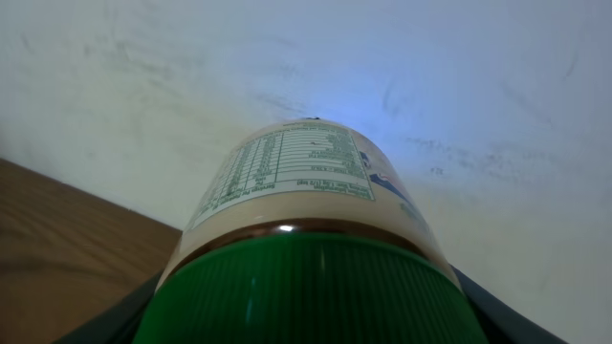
Q: For this image, determine the depth of point [505, 137].
[A] 17.6 centimeters
[B] 11.8 centimeters
[C] 26.3 centimeters
A: [A] 17.6 centimeters
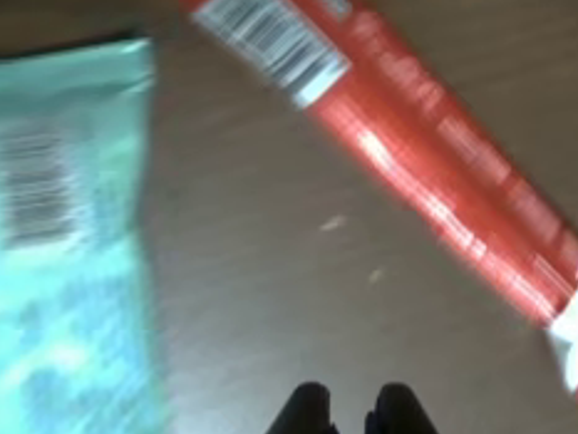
Q: For this image, determine the depth of point [70, 430].
[A] 36.3 centimeters
[B] 167.2 centimeters
[C] 16.9 centimeters
[D] 77.9 centimeters
A: [C] 16.9 centimeters
